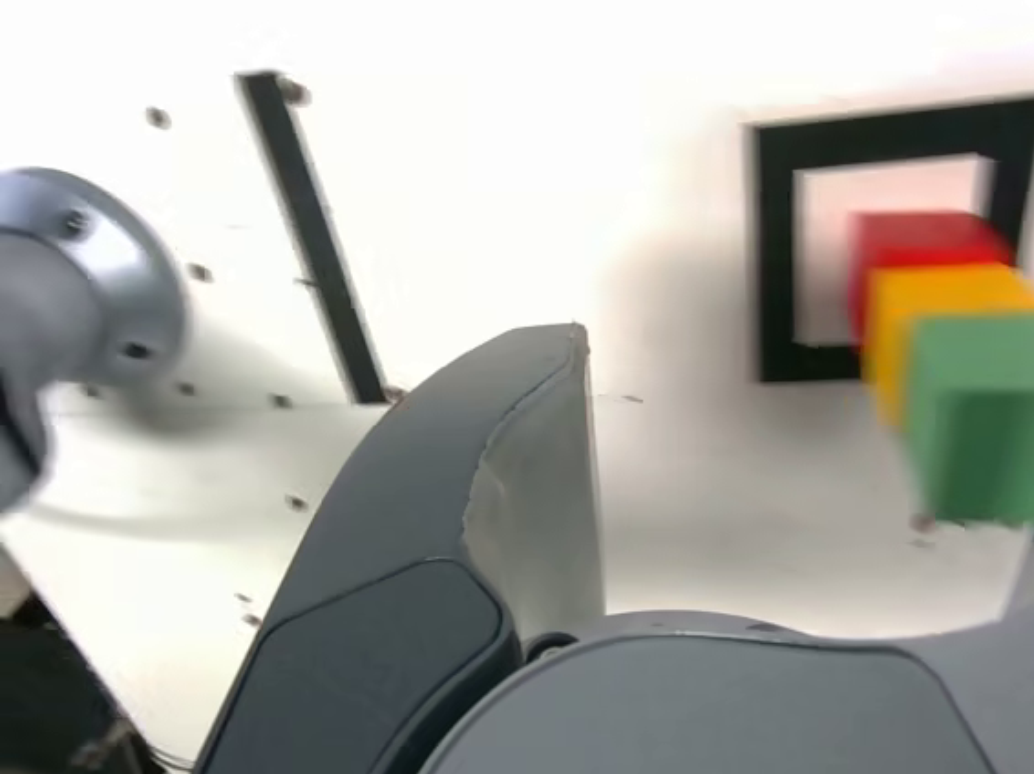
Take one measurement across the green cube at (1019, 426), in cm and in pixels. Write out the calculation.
True size ≈ 5.5 cm
Endpoints: (1019, 313), (1019, 522)
Size in the image = 522 − 313 = 209 px
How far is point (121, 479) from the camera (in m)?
0.40
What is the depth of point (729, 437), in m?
0.32
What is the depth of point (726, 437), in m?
0.32
